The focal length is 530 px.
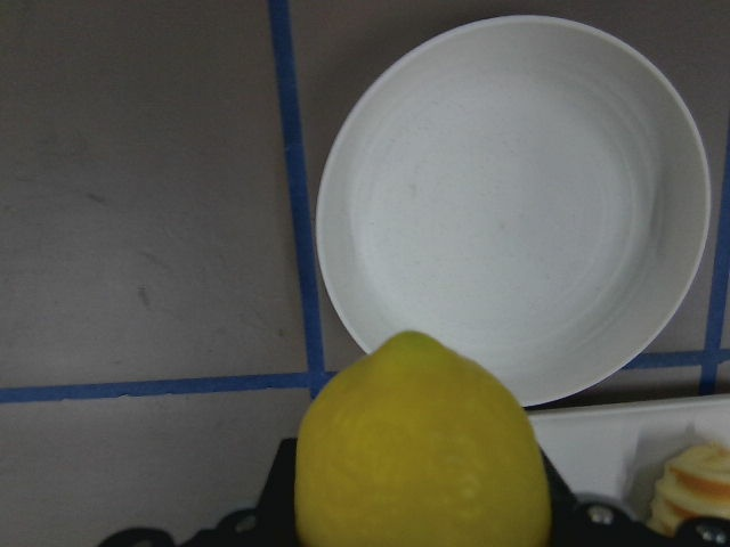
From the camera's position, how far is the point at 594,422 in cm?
32.1

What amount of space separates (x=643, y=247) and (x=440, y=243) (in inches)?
4.35

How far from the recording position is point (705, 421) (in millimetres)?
322

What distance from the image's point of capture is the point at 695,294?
30.6 cm

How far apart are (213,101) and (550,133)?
0.568 feet

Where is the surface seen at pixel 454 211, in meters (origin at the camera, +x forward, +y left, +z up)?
(0.285, -0.047, 0.033)

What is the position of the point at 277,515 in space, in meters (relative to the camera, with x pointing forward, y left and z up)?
(0.114, 0.019, -0.052)

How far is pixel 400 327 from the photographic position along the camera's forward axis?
29.7cm

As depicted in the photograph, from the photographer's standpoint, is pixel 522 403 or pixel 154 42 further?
pixel 522 403

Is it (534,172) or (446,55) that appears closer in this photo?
(446,55)

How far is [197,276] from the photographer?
297 millimetres

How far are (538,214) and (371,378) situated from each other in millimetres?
192

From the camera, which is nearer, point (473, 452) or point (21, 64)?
point (473, 452)

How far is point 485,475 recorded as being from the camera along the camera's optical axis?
0.113 m

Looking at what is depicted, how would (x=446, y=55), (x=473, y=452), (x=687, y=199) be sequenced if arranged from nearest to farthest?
(x=473, y=452) < (x=446, y=55) < (x=687, y=199)

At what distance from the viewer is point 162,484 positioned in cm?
33.7

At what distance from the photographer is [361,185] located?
0.276 meters

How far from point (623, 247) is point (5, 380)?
1.196ft

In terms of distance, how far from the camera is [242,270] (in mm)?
297

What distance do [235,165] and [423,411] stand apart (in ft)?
0.659

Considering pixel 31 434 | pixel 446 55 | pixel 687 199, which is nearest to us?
pixel 446 55

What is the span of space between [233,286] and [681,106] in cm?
24.6

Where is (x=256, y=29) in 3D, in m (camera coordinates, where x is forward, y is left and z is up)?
(0.260, 0.055, 0.120)
